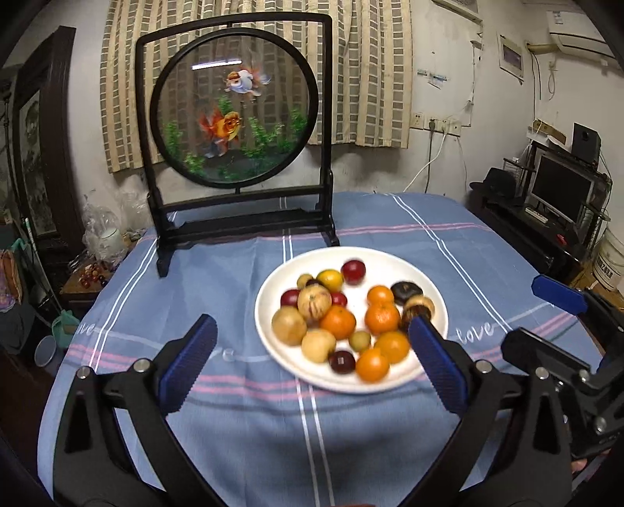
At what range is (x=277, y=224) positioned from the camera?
47.6cm

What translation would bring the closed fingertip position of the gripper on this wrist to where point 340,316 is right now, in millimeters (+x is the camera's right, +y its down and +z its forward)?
(34, 47, 145)

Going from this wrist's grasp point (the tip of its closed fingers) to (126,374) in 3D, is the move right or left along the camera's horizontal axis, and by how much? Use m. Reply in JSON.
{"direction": "left", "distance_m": 0.063}

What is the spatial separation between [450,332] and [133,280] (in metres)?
0.542

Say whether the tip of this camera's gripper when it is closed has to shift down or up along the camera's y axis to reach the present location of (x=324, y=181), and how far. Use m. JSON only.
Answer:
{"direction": "up", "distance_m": 0.162}

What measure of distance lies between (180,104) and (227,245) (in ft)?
0.955

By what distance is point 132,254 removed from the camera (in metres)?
0.423

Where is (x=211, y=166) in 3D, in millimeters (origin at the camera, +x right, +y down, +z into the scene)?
(-183, -147, 391)

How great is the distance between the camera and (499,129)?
0.988m

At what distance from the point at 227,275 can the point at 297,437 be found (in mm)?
277

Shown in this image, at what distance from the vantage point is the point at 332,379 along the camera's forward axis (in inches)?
9.04

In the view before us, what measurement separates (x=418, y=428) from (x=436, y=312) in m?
0.157

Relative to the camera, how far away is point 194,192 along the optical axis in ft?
3.391

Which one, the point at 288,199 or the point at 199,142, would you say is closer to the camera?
the point at 199,142

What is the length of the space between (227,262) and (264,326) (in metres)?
0.183

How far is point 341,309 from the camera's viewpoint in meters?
0.284

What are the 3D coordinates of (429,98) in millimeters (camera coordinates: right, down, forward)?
(591, -750, 928)

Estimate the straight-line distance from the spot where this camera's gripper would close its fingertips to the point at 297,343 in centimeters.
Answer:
15.4

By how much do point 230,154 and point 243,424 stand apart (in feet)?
1.342

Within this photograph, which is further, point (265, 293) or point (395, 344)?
point (265, 293)

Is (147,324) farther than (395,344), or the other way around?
(147,324)

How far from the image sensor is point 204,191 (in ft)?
3.405

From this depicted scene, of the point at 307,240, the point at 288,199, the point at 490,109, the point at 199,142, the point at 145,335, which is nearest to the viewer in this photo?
the point at 145,335

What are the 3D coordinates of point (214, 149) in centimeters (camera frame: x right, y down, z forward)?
(-17.3, -17.3, 37.6)

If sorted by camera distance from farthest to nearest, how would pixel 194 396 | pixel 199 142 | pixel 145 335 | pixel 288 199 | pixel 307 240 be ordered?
pixel 288 199
pixel 307 240
pixel 199 142
pixel 145 335
pixel 194 396

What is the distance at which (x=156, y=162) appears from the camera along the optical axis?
906mm

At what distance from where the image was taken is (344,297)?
316mm
